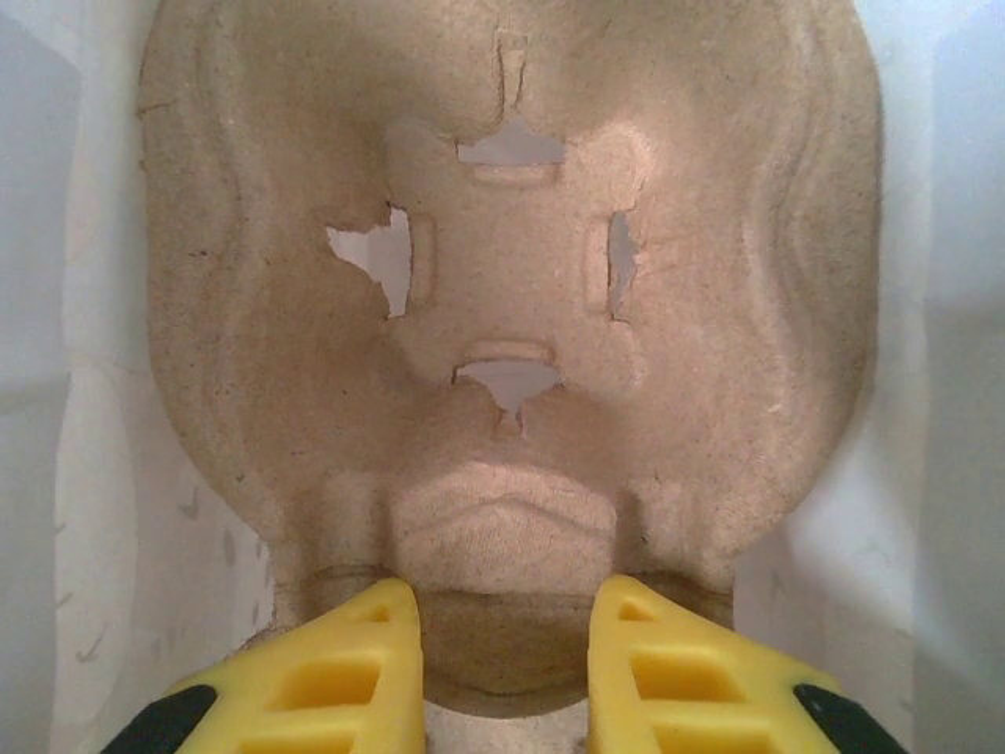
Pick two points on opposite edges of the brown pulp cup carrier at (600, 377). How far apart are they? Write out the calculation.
True size ≈ 10.0 cm
Opposite edges: (156, 377), (869, 377)
Size in the image = 869 - 156 = 713 px
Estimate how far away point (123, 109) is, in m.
0.081
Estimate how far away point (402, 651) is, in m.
0.071
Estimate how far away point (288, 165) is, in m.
0.092
